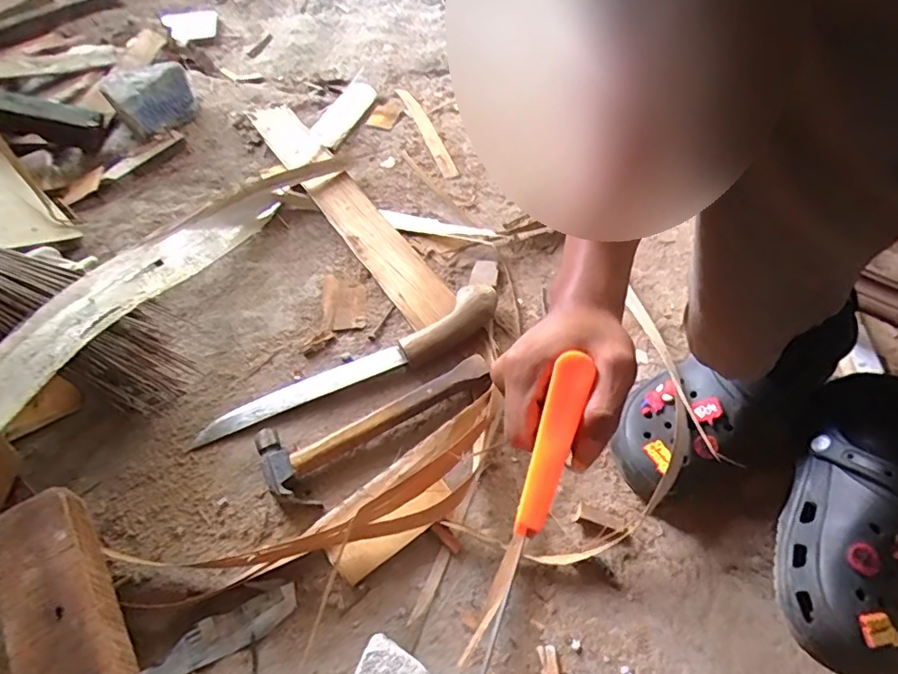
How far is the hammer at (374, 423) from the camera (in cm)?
56.4
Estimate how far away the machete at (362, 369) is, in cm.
60.2
